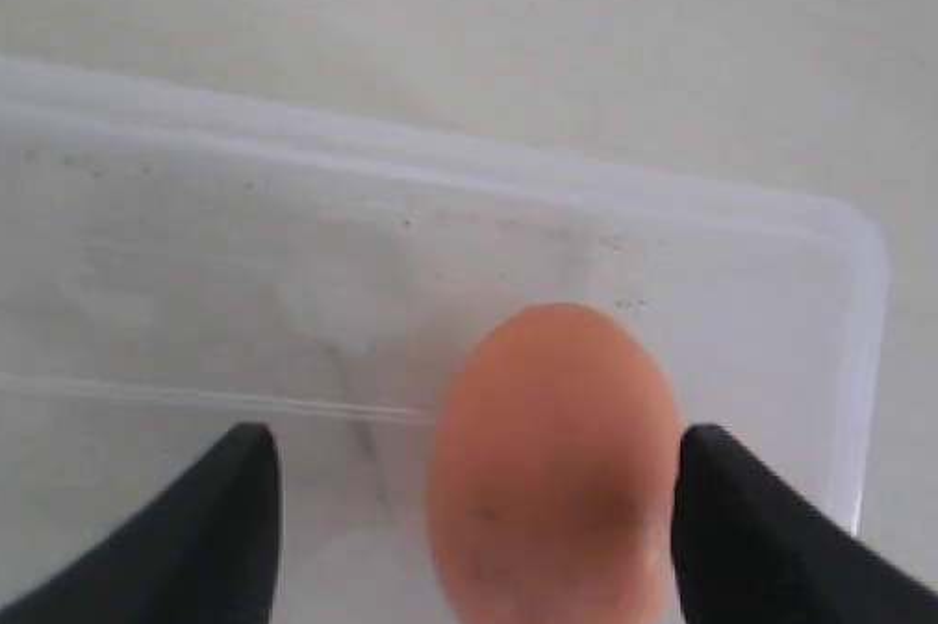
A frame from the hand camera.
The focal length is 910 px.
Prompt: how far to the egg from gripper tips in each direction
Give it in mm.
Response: 9 millimetres right, 6 millimetres down and 8 millimetres forward in the hand's frame.

